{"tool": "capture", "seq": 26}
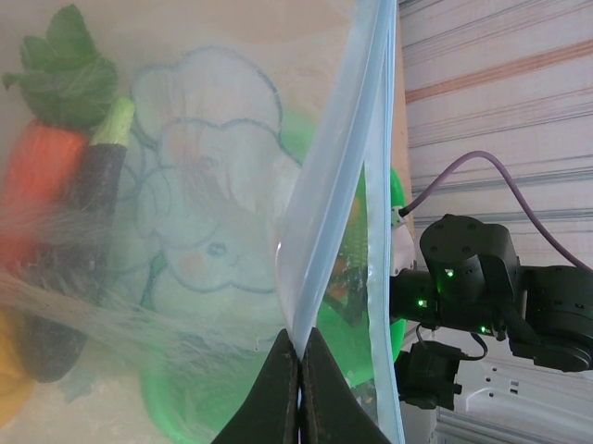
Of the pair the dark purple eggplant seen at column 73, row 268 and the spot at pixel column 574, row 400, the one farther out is the spot at pixel column 574, row 400.
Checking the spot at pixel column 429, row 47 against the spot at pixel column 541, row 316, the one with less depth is the spot at pixel column 541, row 316.
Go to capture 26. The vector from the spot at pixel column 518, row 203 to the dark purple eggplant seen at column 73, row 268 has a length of 30.3in.
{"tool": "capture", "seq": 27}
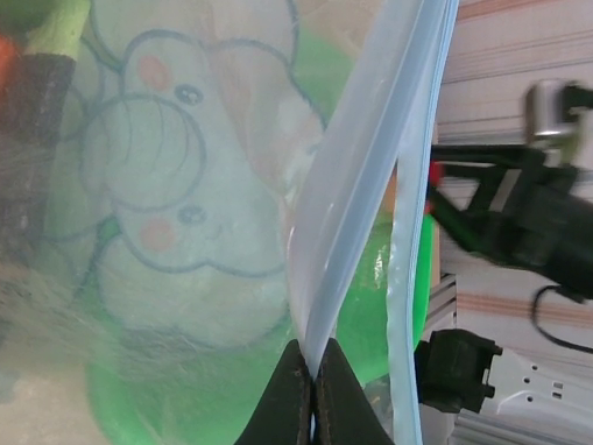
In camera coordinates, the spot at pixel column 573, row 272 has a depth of 10.7in.
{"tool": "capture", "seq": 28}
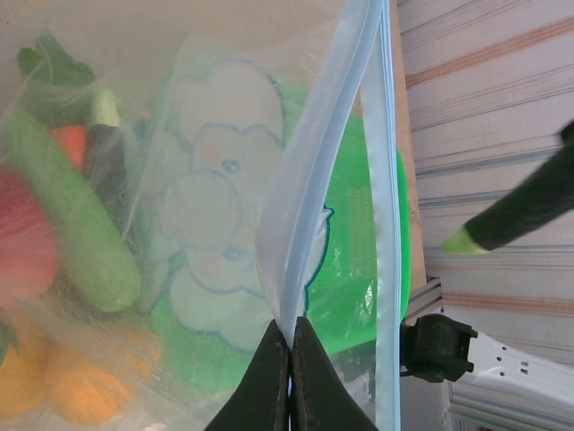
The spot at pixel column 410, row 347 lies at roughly 20.0in from the camera.
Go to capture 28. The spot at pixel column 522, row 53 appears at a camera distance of 26.9in.
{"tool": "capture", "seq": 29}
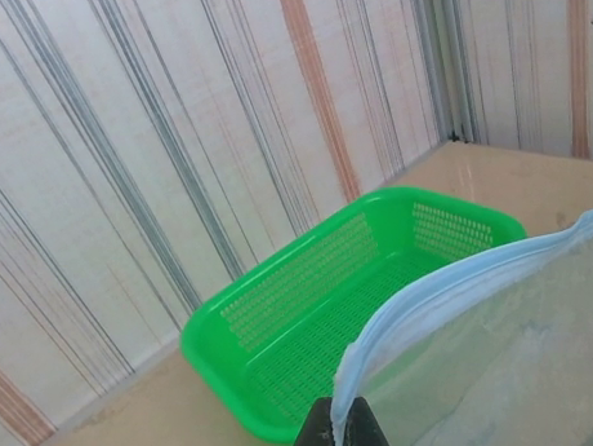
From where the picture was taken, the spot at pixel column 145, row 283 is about 28.7in away.
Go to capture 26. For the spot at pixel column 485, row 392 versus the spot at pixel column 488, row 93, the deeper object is the spot at pixel column 488, row 93.
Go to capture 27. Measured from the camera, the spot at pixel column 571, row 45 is 27.2in away.
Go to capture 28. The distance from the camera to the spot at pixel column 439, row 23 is 30.9in.
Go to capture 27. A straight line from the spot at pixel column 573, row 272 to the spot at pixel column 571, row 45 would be 23.1in long.
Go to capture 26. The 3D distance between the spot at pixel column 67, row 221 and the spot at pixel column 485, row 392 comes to 20.1in.
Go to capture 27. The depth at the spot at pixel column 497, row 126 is 30.5in.
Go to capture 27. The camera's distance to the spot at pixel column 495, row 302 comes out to 32.0in.
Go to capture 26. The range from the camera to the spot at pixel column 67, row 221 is 7.7in.
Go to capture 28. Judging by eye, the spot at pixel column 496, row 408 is 29.1in from the camera.
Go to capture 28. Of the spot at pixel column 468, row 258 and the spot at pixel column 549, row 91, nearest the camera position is the spot at pixel column 549, row 91.
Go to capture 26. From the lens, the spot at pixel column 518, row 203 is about 27.9in away.
